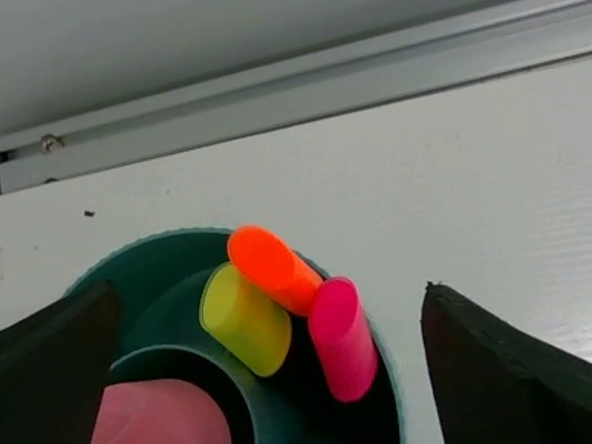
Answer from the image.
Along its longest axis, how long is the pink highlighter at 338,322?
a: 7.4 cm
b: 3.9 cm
b

